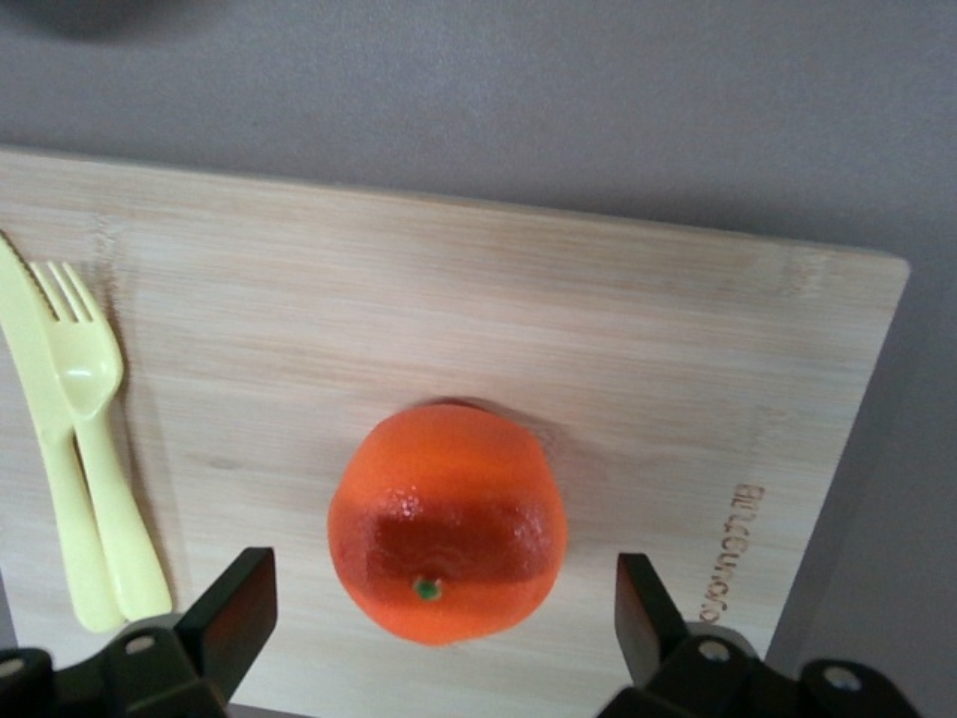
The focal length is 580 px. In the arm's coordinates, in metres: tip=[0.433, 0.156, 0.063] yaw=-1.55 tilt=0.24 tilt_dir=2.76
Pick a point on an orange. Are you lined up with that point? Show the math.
Orange: at (450, 530)
Where the gripper would land: (446, 584)
Gap right in the picture ≈ 0.002 m
Gap up in the picture ≈ 0.017 m
Picture right, in the arm's axes = (cos(yaw), sin(yaw)) = (cos(-1.55), sin(-1.55)) = (0.021, -1.000)
Picture up, in the arm's axes = (-sin(yaw), cos(yaw)) = (1.000, 0.021)
Move = gap right * picture right + gap up * picture up = 0.002 * (0.021, -1.000) + 0.017 * (1.000, 0.021) = (0.017, -0.002) m
Goal = tip + move = (0.433, 0.156) + (0.017, -0.002) = (0.450, 0.154) m
Distance to move = sqrt(0.017^2 + (-0.002)^2) = 0.017 m
Lined up (within 0.02 m)? 0.017 < 0.02, so yes
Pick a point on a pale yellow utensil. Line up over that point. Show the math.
Pale yellow utensil: at (81, 340)
Where the gripper would land: (446, 584)
Gap right in the picture ≈ -0.136 m
Gap up in the picture ≈ 0.059 m
Picture right, in the arm's axes = (cos(yaw), sin(yaw)) = (cos(-1.55), sin(-1.55)) = (0.021, -1.000)
Picture up, in the arm's axes = (-sin(yaw), cos(yaw)) = (1.000, 0.021)
Move = gap right * picture right + gap up * picture up = -0.136 * (0.021, -1.000) + 0.059 * (1.000, 0.021) = (0.056, 0.137) m
Goal = tip + move = (0.433, 0.156) + (0.056, 0.137) = (0.489, 0.293) m
Distance to move = sqrt(0.056^2 + 0.137^2) = 0.148 m
Lined up before moving (within 0.02 m)? 0.148 >= 0.02, so no
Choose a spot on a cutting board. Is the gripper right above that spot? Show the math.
Cutting board: at (685, 367)
Where the gripper would land: (446, 584)
Gap right in the picture ≈ 0.075 m
Gap up in the picture ≈ 0.048 m
Picture right, in the arm's axes = (cos(yaw), sin(yaw)) = (cos(-1.55), sin(-1.55)) = (0.021, -1.000)
Picture up, in the arm's axes = (-sin(yaw), cos(yaw)) = (1.000, 0.021)
Move = gap right * picture right + gap up * picture up = 0.075 * (0.021, -1.000) + 0.048 * (1.000, 0.021) = (0.050, -0.074) m
Goal = tip + move = (0.433, 0.156) + (0.050, -0.074) = (0.483, 0.082) m
Distance to move = sqrt(0.050^2 + (-0.074)^2) = 0.089 m
Lined up (within 0.02 m)? 0.089 >= 0.02, so no
